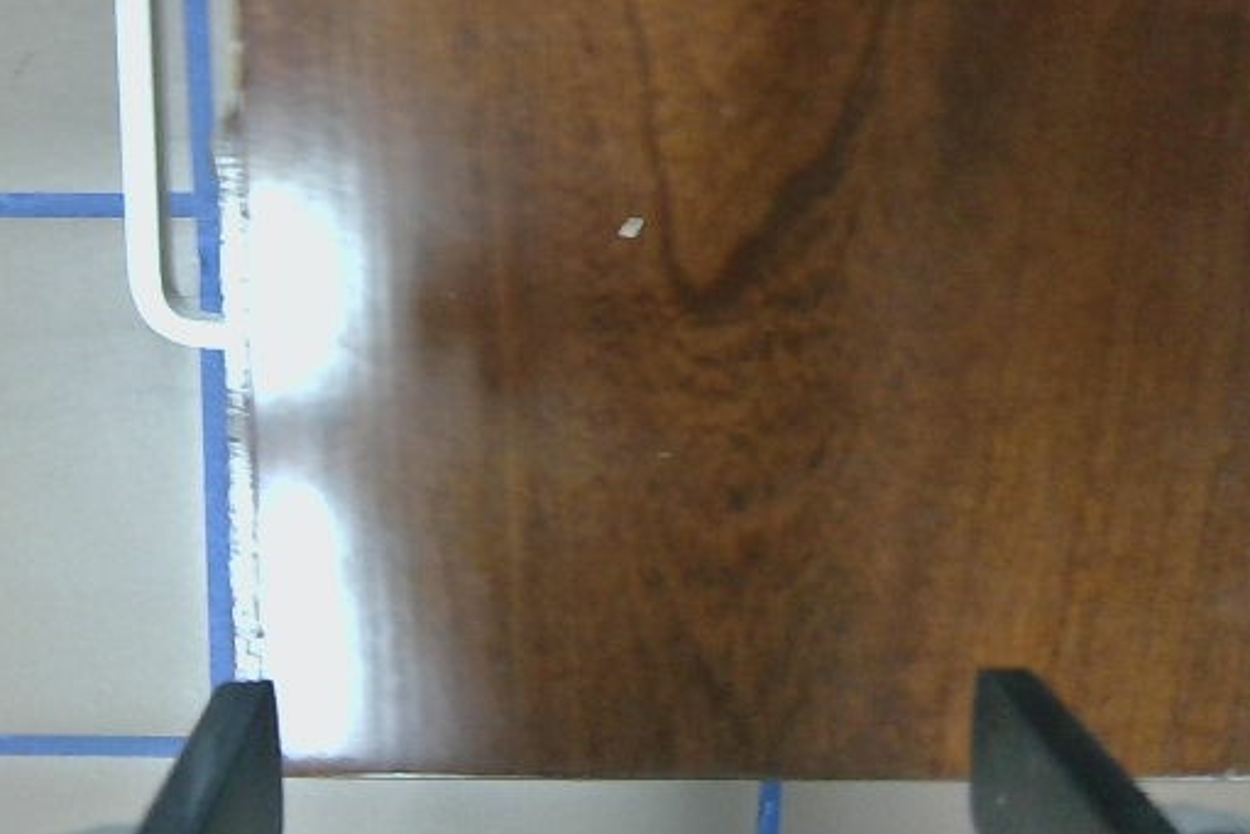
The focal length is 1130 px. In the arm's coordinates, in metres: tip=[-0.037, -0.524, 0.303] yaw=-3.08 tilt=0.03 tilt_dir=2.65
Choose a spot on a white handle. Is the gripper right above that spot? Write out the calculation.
White handle: pixel (145, 277)
Spot straight below the gripper: (576, 491)
Gap right in the picture ≈ -0.111 m
Gap up in the picture ≈ 0.046 m
Picture right, in the arm's axes = (cos(yaw), sin(yaw)) = (cos(-3.08), sin(-3.08)) = (-0.998, -0.062)
Picture up, in the arm's axes = (-sin(yaw), cos(yaw)) = (0.062, -0.998)
Move = gap right * picture right + gap up * picture up = -0.111 * (-0.998, -0.062) + 0.046 * (0.062, -0.998) = (0.114, -0.039) m
Target = tip + move = (-0.037, -0.524) + (0.114, -0.039) = (0.077, -0.563) m
Distance to move = sqrt(0.114^2 + (-0.039)^2) = 0.120 m
Lined up (within 0.02 m)? 0.120 >= 0.02, so no
